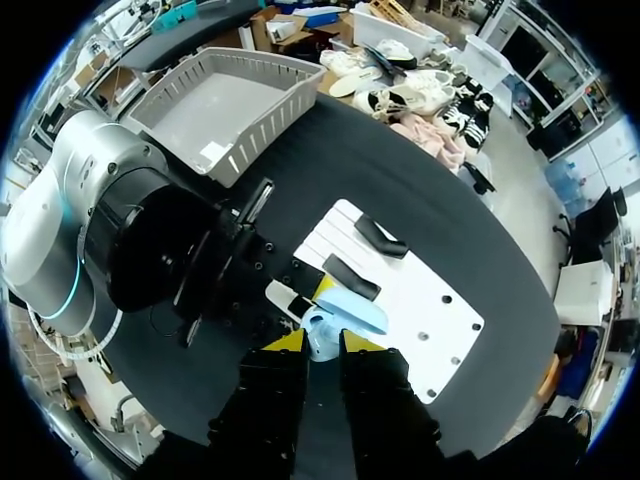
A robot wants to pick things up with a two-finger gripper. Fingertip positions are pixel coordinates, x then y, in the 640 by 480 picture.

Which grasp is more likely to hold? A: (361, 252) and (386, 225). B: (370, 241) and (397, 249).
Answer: A

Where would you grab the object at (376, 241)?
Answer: [[366, 253], [386, 228]]

